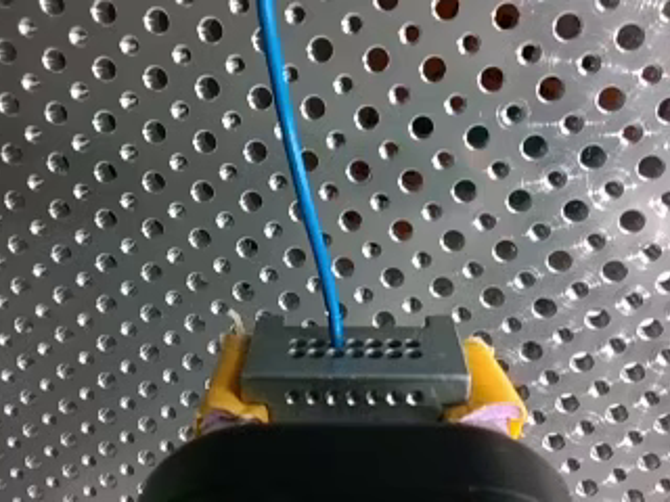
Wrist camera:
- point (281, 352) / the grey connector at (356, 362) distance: 15 mm.
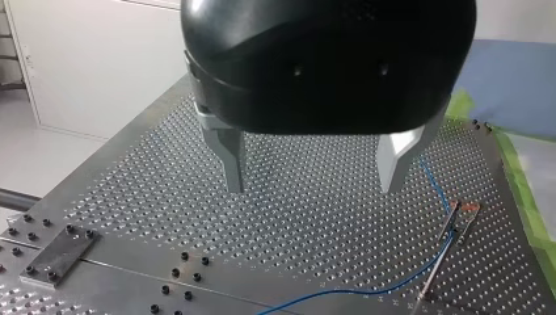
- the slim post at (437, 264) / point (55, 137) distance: 2020 mm.
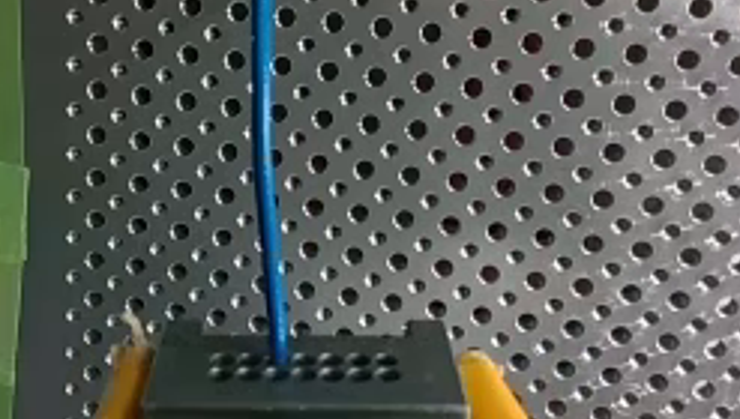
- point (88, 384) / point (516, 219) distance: 220 mm.
